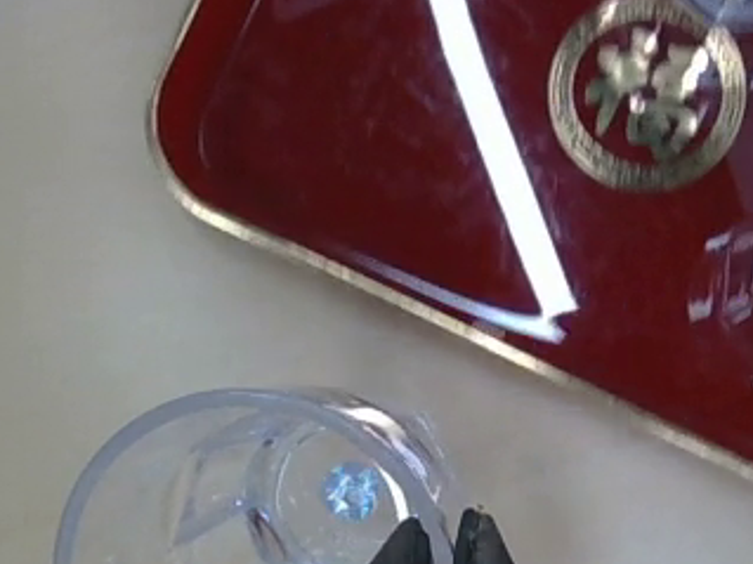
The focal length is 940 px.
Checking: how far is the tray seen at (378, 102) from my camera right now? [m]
Roughly 0.261 meters from the viewpoint.
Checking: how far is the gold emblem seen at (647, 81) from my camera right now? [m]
Roughly 0.259 meters from the viewpoint.
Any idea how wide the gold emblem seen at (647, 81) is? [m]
I'd say 0.055 meters.
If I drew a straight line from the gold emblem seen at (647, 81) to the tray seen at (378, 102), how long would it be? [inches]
~3.0 inches
